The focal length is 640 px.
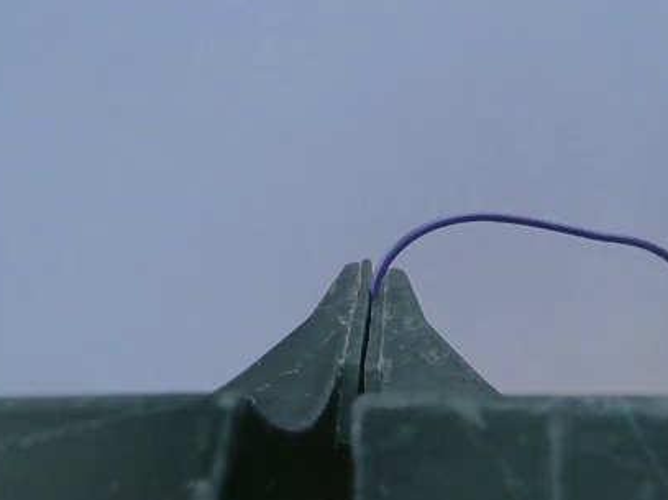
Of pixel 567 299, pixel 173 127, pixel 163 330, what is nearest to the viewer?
pixel 173 127

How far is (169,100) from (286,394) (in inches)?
21.82

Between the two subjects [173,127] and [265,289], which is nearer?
[173,127]

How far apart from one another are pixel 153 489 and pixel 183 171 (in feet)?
1.97

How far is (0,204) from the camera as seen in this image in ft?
1.96

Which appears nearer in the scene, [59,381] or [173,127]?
[173,127]

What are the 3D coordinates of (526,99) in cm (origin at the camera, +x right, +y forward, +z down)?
(19.9, 64.0, -15.6)

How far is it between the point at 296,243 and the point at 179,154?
139 mm

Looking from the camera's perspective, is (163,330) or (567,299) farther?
(567,299)

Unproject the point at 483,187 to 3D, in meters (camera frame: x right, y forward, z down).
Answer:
(0.157, 0.661, -0.066)

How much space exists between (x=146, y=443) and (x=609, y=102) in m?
0.71

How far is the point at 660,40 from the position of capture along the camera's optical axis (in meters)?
0.64

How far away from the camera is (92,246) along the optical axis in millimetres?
619

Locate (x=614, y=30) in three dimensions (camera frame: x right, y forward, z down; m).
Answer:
(0.294, 0.632, -0.231)

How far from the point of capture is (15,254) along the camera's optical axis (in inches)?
24.12

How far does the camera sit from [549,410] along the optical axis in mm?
33

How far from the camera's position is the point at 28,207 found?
0.60 meters

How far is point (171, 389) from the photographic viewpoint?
67.0 centimetres

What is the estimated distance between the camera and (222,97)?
1.961 ft

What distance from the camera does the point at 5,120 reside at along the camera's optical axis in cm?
57.5

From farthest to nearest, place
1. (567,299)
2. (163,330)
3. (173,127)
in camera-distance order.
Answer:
(567,299) → (163,330) → (173,127)

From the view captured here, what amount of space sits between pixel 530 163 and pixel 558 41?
0.421 feet

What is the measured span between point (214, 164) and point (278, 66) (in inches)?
4.33
